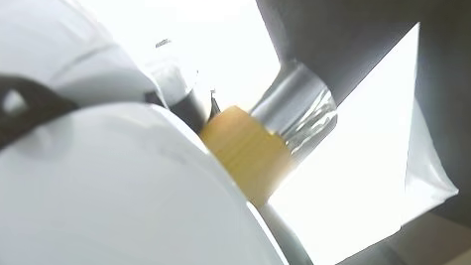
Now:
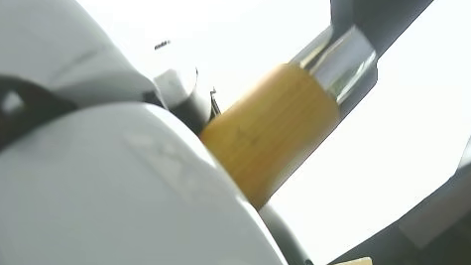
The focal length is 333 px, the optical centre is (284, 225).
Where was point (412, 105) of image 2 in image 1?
[328, 149]
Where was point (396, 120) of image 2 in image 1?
[314, 160]
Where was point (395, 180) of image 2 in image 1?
[329, 218]
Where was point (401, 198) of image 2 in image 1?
[341, 239]
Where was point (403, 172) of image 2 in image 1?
[335, 212]
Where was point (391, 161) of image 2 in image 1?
[319, 198]
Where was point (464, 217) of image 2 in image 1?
out of view
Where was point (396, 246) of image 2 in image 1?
out of view
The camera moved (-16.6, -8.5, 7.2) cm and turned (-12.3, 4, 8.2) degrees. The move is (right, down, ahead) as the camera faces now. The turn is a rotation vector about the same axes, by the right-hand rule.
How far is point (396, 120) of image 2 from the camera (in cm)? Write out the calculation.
In image 1: (314, 160)
Lens distortion: small
Corrected for the turn = (314, 160) rotated by (12.3, -4, -8.2) degrees = (276, 80)
Parallax in x = 276 - 396 = -120 px
Pixels from centre = 276 - 284 = -8 px
Depth = (focal length * move right - pixels from centre * move ahead) / parallax = (333 * (-16.6) - (-8) * 7.2) / (-120) = (-5527.8 - (-57.6)) / (-120) = -5470.2 / (-120) = 45.6 cm
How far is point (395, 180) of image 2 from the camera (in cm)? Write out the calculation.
In image 1: (329, 218)
Lens distortion: small
Corrected for the turn = (329, 218) rotated by (12.3, -4, -8.2) degrees = (300, 141)
Parallax in x = 300 - 395 = -95 px
Pixels from centre = 300 - 284 = 16 px
Depth = (focal length * move right - pixels from centre * move ahead) / parallax = (333 * (-16.6) - 16 * 7.2) / (-95) = (-5527.8 - 115.2) / (-95) = -5643 / (-95) = 59.4 cm
